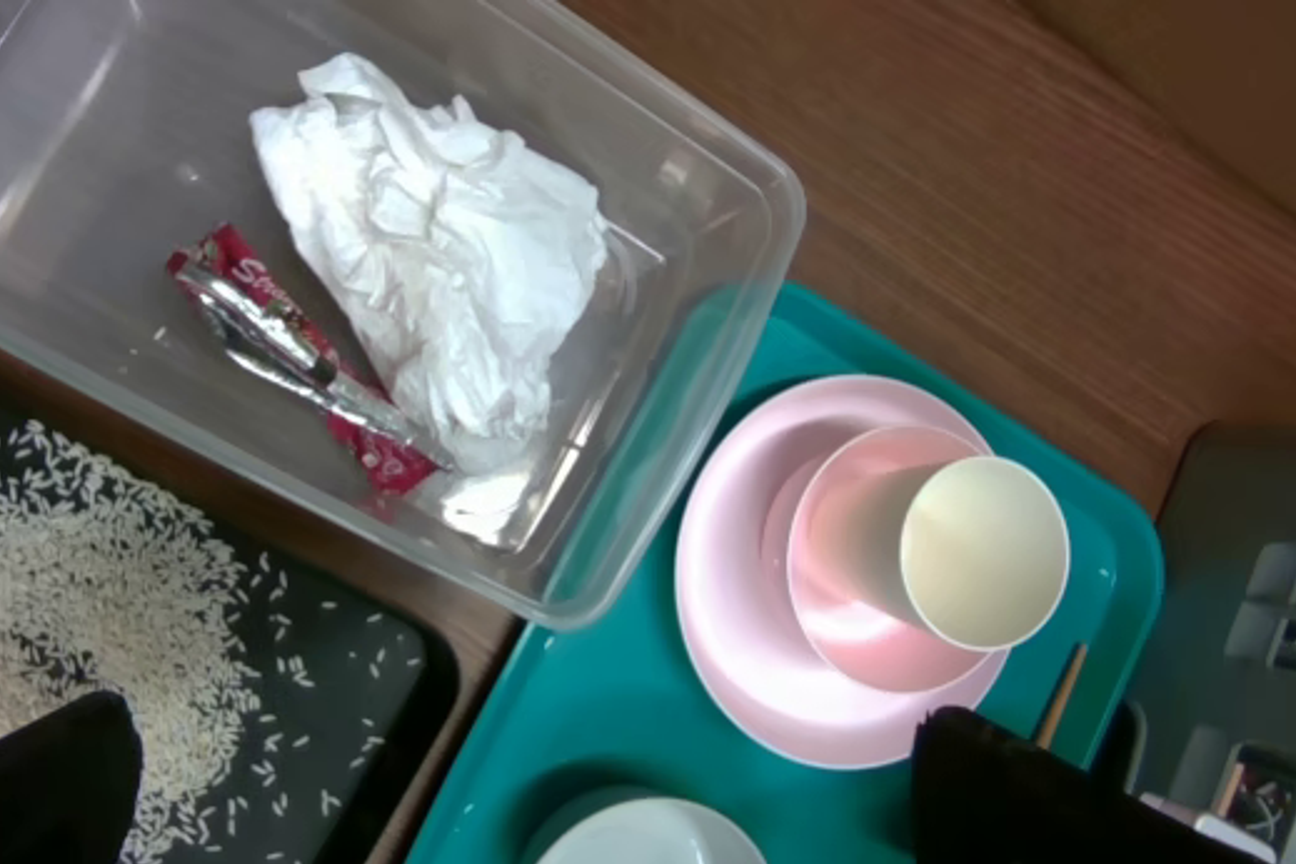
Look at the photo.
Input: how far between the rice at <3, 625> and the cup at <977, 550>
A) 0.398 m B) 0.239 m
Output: A)
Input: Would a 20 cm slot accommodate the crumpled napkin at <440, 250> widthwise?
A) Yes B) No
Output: A)
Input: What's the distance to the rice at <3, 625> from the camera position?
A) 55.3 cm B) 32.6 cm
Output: B)
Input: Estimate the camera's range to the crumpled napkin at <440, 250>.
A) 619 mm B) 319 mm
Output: B)
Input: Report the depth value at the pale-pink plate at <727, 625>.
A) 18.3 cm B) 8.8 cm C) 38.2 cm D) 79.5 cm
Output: C)
